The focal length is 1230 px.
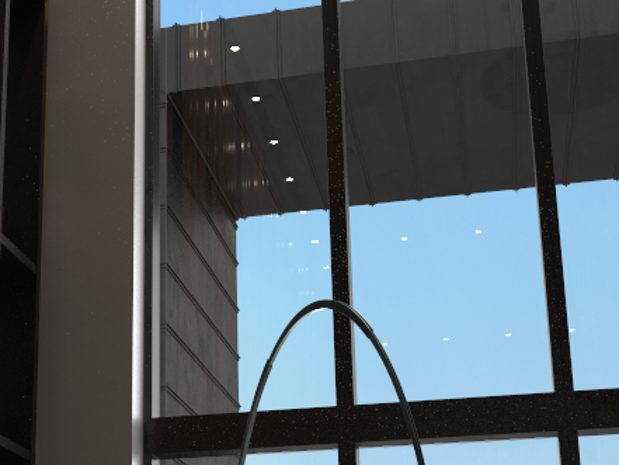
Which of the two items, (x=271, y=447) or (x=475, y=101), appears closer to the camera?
(x=271, y=447)

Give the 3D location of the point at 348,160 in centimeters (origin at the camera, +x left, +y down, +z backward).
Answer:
(-17, -31, -552)

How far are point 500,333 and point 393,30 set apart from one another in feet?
4.91

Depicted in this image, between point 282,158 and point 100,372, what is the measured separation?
50.8 inches

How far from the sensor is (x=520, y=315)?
5145 millimetres

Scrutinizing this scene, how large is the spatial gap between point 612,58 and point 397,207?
109cm

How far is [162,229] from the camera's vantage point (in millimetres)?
5546

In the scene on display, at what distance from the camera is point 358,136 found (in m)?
5.55

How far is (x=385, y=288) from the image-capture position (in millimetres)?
5278

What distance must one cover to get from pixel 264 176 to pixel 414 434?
10.7 feet

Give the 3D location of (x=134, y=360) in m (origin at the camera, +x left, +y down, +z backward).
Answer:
(0.73, 0.53, -5.07)

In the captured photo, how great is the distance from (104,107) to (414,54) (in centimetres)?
140

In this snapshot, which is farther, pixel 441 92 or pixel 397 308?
pixel 441 92

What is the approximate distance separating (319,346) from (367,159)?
34.1 inches

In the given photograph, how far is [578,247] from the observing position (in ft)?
17.1

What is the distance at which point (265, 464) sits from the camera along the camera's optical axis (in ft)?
16.6

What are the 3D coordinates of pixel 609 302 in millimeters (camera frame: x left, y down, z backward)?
(-1201, 292, -5107)

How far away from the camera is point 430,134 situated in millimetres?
5507

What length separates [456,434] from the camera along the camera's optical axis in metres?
4.89

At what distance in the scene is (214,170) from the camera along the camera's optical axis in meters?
5.61

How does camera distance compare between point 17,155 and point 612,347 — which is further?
point 17,155
